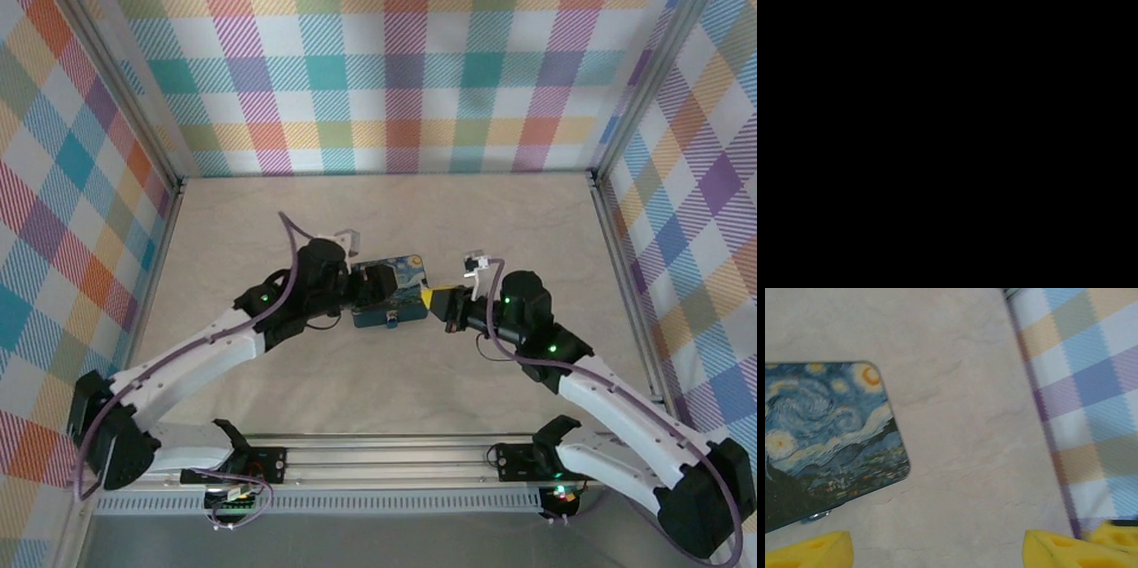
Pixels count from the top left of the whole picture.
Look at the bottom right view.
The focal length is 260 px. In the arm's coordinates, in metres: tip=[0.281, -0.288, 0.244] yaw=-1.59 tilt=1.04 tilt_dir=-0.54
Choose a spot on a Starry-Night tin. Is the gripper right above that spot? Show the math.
Starry-Night tin: at (805, 444)
Spot straight below the gripper: (786, 549)
Offset right in the picture ≈ -0.018 m (measured parallel to the ground, though from here the point appears right of the landing spot)
Offset up in the picture ≈ 0.080 m
Picture right, in the arm's axes = (cos(yaw), sin(yaw)) = (cos(-1.59), sin(-1.59)) = (-0.019, -1.000)
Picture up, in the arm's axes = (-sin(yaw), cos(yaw)) = (1.000, -0.019)
Move = offset right × picture right + offset up × picture up = -0.018 × (-0.019, -1.000) + 0.080 × (1.000, -0.019) = (0.080, 0.016) m
Target = tip + move = (0.281, -0.288) + (0.080, 0.016) = (0.361, -0.272) m
Length of the move = √(0.080² + 0.016²) = 0.082 m
Lined up (within 0.02 m)? 0.082 ≥ 0.02, so no
